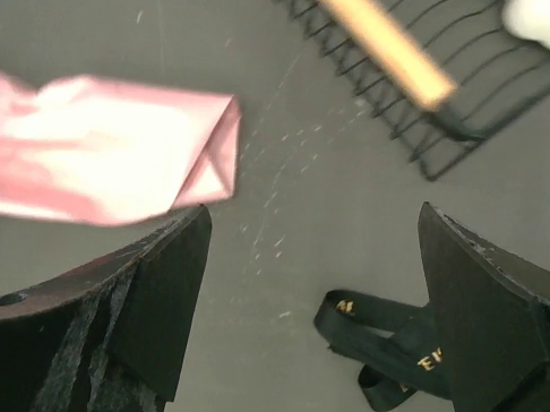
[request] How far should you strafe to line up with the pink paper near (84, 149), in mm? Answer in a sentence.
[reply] The lateral offset of the pink paper from the gripper fingertips is 216 mm to the left.
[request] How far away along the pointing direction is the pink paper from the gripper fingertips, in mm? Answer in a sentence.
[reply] Projected onto the approach axis, the distance from the fingertips to the pink paper comes to 183 mm.
